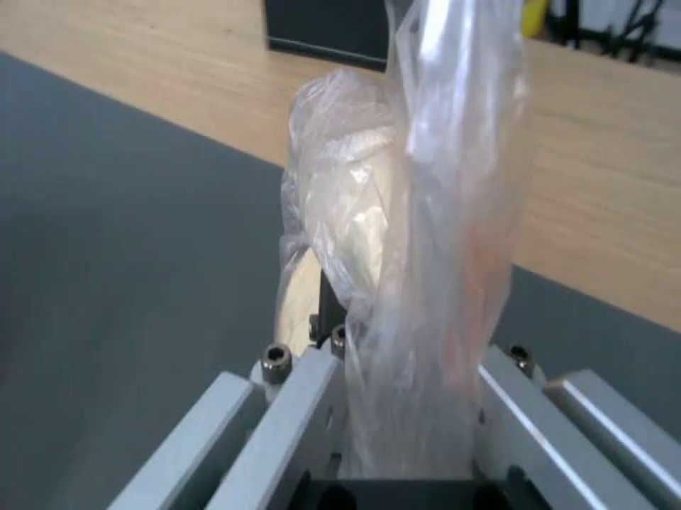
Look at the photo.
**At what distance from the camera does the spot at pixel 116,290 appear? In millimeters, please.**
I'd estimate 208 millimeters.

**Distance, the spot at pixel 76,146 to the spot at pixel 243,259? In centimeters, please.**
That's roughly 17.0 centimeters.

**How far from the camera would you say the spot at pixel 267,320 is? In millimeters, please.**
I'd say 202 millimeters.

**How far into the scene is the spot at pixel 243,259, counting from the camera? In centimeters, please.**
The camera is 22.3 centimeters from the spot at pixel 243,259.

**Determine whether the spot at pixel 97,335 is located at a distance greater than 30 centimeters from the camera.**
No

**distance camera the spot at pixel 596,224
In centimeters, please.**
Maybe 25.2 centimeters.

